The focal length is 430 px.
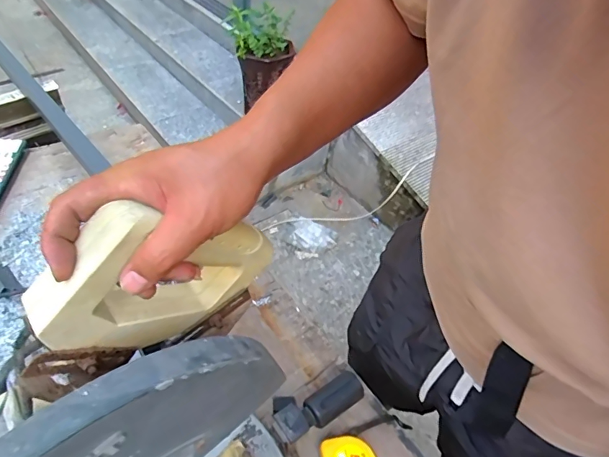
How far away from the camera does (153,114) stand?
7.062 feet

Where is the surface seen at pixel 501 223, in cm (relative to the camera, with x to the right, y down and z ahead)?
(12.7, -0.4, 29.1)

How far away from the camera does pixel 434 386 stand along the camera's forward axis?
1.977ft

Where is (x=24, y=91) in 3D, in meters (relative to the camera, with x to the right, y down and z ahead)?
(-0.657, -0.321, 0.963)

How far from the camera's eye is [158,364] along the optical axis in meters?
0.256

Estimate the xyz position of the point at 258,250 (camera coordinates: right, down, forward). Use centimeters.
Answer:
(-4.2, 1.9, 38.5)

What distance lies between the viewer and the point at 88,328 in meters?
0.304

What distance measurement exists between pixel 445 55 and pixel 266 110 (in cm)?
13.1

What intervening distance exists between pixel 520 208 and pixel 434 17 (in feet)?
0.438

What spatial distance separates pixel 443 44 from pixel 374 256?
58.25 inches

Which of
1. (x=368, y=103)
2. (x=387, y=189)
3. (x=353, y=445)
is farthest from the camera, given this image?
(x=387, y=189)

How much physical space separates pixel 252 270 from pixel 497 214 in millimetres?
211

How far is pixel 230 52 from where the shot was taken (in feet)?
7.363

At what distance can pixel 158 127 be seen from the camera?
2.067m

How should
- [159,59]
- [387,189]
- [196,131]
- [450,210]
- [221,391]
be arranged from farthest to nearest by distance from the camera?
[159,59], [196,131], [387,189], [450,210], [221,391]

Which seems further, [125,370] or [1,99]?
[1,99]

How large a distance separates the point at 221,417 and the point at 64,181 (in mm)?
739

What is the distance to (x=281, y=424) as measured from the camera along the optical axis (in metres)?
0.528

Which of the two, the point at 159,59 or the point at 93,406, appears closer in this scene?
the point at 93,406

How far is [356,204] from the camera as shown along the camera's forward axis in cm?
186.3

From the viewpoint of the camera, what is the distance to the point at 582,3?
20.5 centimetres

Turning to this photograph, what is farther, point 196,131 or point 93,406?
point 196,131

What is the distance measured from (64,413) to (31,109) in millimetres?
989
